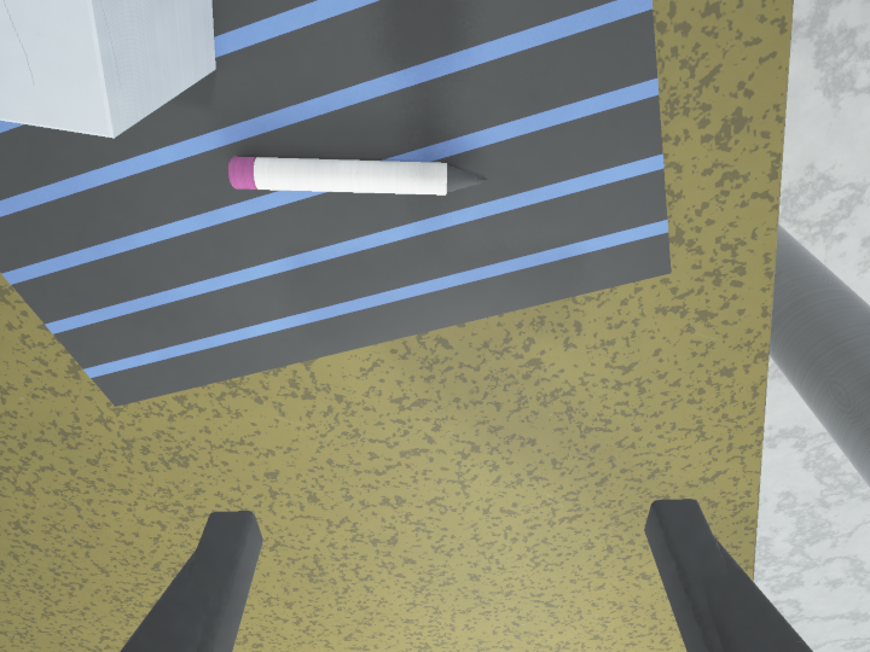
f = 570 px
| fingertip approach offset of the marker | 16 cm |
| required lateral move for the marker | left |
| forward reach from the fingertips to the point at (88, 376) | 18 cm |
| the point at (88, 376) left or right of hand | left |
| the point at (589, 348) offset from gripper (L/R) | right by 8 cm |
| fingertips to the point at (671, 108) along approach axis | 17 cm |
